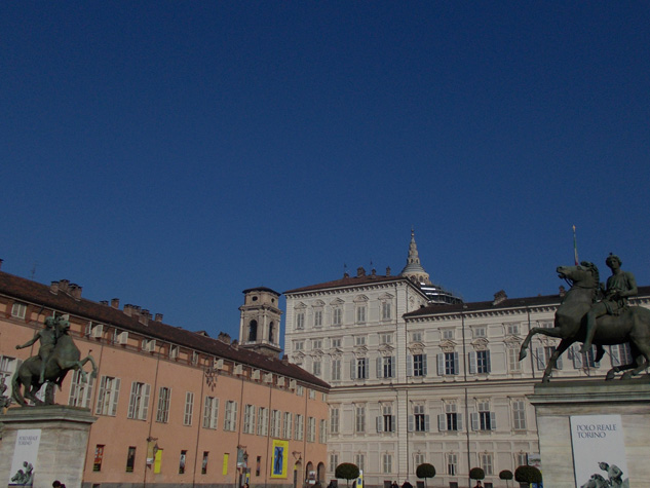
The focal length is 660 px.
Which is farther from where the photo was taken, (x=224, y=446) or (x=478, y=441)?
(x=478, y=441)

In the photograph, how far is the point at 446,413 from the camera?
62.4 metres

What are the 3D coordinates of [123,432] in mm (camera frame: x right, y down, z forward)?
(-12517, 11707, 41586)

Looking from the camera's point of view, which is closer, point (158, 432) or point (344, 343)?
point (158, 432)

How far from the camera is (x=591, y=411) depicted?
1277 centimetres

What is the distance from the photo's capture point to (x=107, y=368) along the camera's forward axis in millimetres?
41394

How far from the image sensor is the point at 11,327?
3624cm

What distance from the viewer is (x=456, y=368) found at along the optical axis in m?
63.7

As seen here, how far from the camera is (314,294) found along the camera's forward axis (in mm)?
72809

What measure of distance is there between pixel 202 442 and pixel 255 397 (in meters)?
7.67

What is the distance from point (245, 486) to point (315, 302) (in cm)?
3058

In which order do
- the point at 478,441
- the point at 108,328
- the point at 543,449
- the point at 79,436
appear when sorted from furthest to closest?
the point at 478,441, the point at 108,328, the point at 79,436, the point at 543,449

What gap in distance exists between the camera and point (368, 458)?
64.5m

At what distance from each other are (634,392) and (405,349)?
179ft

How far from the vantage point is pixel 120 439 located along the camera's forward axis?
41.2 meters

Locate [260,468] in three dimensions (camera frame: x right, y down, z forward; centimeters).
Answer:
(-533, 1858, 5483)

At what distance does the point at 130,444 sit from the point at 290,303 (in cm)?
3362

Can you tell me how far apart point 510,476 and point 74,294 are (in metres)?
37.0

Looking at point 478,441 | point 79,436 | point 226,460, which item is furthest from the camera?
point 478,441

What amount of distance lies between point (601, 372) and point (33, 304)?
4634 centimetres

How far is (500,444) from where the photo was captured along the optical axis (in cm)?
5911

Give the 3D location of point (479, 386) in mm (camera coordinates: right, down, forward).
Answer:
(14457, 13398, 61709)
